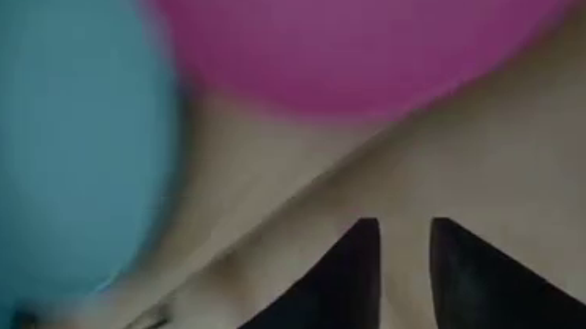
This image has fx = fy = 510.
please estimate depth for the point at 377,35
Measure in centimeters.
17.4 cm.
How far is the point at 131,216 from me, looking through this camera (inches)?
9.6 in.
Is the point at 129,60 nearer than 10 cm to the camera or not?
No.
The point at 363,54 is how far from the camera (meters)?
0.176 m.
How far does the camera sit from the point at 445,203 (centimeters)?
20.8 cm.
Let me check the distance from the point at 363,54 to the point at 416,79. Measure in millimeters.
23 mm.
